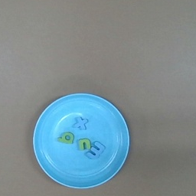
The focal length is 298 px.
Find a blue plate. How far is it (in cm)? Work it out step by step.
Pixel: (65, 165)
Endpoints: (33, 140), (129, 140)
Size in pixels = 129 − 33 = 96 px
True size ≈ 20.1 cm
Depth = focal length × true size / size in pixels = 298 × 20.1 / 96 = 62.4 cm
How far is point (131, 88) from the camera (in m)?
0.638
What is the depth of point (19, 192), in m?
0.650
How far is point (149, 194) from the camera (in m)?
0.646
